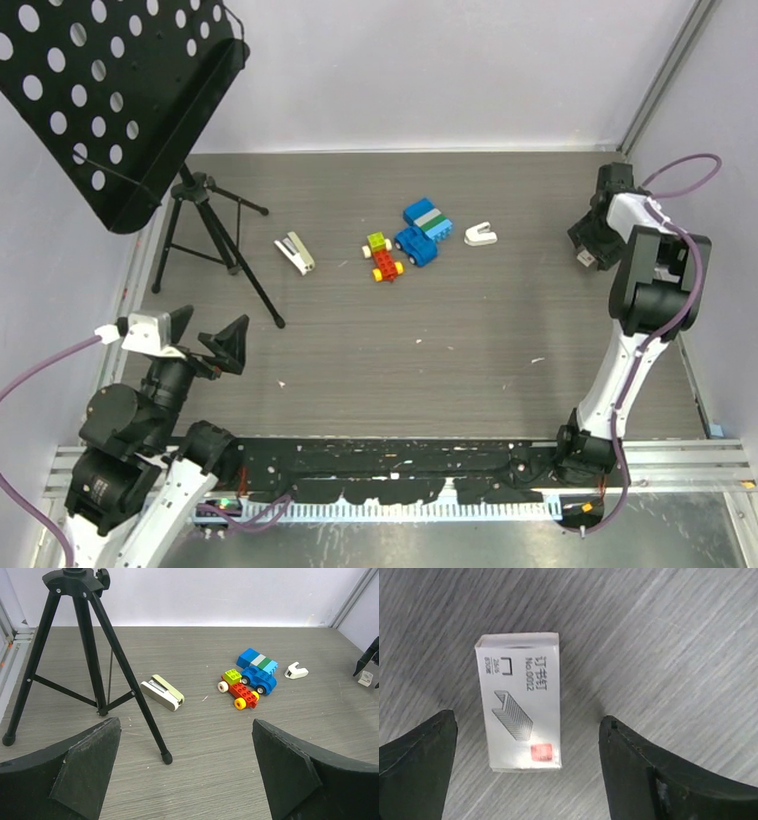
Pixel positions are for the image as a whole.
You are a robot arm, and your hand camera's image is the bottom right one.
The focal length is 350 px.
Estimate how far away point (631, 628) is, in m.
0.14
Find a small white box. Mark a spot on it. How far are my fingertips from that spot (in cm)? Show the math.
Where the fingertips would meet: at (526, 720), depth ≈ 14.9 cm
Small white box: at (518, 700), depth ≈ 13.5 cm
Forward = object depth − fingertip depth = 13.5 − 14.9 = -1.4 cm
Right of the fingertips ≈ -0.3 cm
Down from the fingertips ≈ -0.9 cm
Total distance = √(forward² + right² + down²) = √((-1.4)² + (-0.3)² + (-0.9)²) = 1.7 cm
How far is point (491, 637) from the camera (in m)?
0.14
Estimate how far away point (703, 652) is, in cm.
14.2
